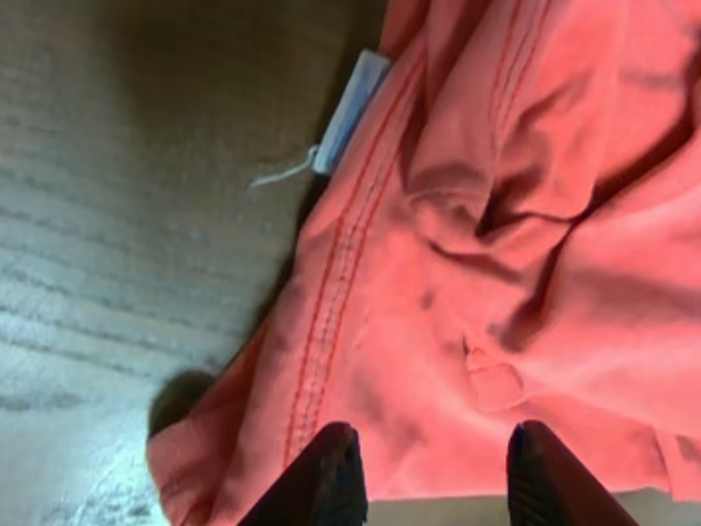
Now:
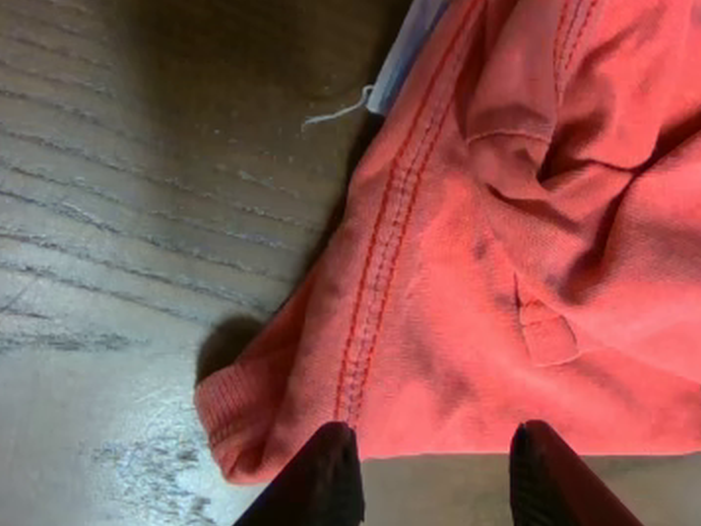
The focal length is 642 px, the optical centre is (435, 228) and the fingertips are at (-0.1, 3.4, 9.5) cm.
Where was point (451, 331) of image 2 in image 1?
[400, 381]
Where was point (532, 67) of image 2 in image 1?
[469, 128]
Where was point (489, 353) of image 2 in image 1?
[438, 400]
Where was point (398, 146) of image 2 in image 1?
[344, 204]
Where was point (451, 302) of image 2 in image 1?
[399, 352]
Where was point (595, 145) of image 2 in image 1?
[533, 198]
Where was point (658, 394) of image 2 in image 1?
[604, 434]
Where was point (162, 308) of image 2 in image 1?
[114, 366]
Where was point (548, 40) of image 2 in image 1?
[483, 102]
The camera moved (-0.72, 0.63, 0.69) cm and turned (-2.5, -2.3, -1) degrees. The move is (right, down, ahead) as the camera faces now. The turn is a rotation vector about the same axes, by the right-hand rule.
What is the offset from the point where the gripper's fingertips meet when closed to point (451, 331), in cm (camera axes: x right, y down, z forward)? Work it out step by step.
Same point in image 1: (400, 381)
Lens distortion: small
With the camera's turn undone = (400, 381) rotated by (2.5, 2.3, 1) degrees = (424, 351)
Disparity in x = 424 - 451 = -27 px
Pixels from centre = 424 - 435 = -11 px
Depth = (focal length × move right - pixels from centre × move ahead) / disparity = (642 × (-0.72) - (-11) × 0.69) / (-27) = (-462.24 - (-7.59)) / (-27) = -454.65 / (-27) = 16.8 cm
Right of the camera = (x - centre x) × depth / focal length = (451 - 435) × 16.8 / 642 = 0.4 cm
Down from the camera = (y - centre y) × depth / focal length = (331 - 228) × 16.8 / 642 = 2.7 cm
Offset = (right, down, depth) - fingertips = (0.4, 2.7, 16.8) - (-0.1, 3.4, 9.5) = (0.5, -0.7, 7.3) cm
If I closed now, would that point be between the fingertips? no
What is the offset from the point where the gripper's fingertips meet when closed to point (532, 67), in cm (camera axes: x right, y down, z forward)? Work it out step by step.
Same point in image 1: (469, 128)
Lens distortion: small
With the camera's turn undone = (469, 128) rotated by (2.5, 2.3, 1) degrees = (497, 100)
Disparity in x = 497 - 532 = -35 px
Pixels from centre = 497 - 435 = 62 px
Depth = (focal length × move right - pixels from centre × move ahead) / disparity = (642 × (-0.72) - 62 × 0.69) / (-35) = (-462.24 - 42.78) / (-35) = -505.02 / (-35) = 14.4 cm
Right of the camera = (x - centre x) × depth / focal length = (532 - 435) × 14.4 / 642 = 2.2 cm
Down from the camera = (y - centre y) × depth / focal length = (67 - 228) × 14.4 / 642 = -3.6 cm
Offset = (right, down, depth) - fingertips = (2.2, -3.6, 14.4) - (-0.1, 3.4, 9.5) = (2.3, -7.0, 4.9) cm
If I closed now, would that point be between the fingertips? no
